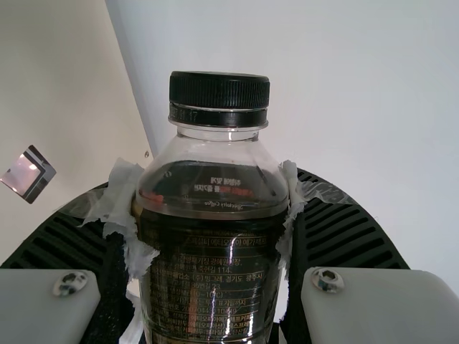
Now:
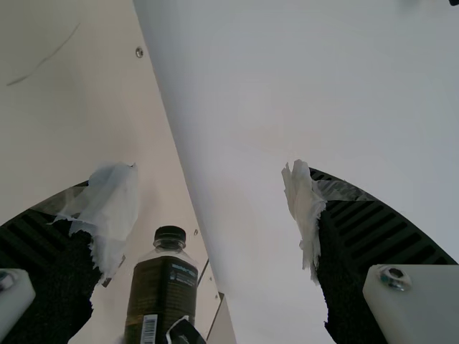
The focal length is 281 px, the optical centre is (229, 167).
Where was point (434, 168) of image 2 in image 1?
[406, 88]
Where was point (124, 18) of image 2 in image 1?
out of view
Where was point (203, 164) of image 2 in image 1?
[154, 74]
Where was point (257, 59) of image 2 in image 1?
out of view
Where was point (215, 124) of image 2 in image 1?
[168, 20]
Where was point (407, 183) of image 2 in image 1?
[375, 105]
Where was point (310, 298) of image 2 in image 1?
hidden
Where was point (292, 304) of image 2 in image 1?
hidden
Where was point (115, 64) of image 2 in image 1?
out of view
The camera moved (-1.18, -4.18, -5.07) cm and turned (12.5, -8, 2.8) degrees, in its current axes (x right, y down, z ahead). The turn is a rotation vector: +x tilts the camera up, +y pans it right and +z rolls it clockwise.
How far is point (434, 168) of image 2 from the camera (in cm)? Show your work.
Same point in image 1: (406, 88)
Lens distortion: small
Without the rotation = (406, 88) rotated by (-12.5, 8, -2.8) degrees = (454, 137)
Disparity in y = 137 - 168 = -31 px
Pixels from centre = 137 - 167 = -30 px
Depth = (focal length * move down - pixels from centre * move ahead) / disparity = (281 * (-4.18) - (-30) * (-5.07)) / (-31) = (-1174.58 - 152.1) / (-31) = -1326.68 / (-31) = 42.8 cm
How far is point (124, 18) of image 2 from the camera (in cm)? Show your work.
Same point in image 1: out of view, so can't triangulate
Estimated depth ≈ 35.2 cm
